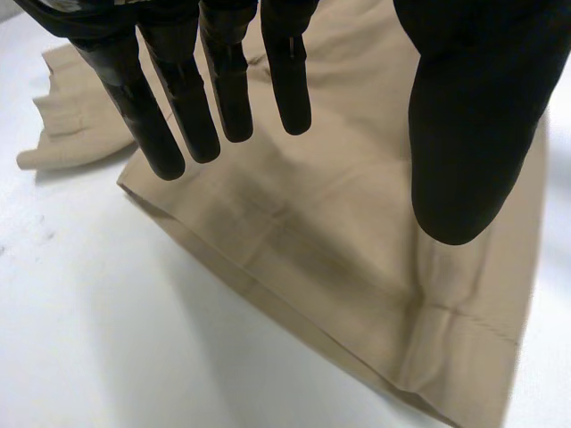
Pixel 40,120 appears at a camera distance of 35.4 cm.
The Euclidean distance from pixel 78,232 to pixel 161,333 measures 11.3 cm.
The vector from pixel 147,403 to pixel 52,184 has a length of 20.9 cm.
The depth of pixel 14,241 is 26.0 cm.
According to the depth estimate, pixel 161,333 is 19.4 cm from the camera.
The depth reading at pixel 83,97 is 36.1 cm.
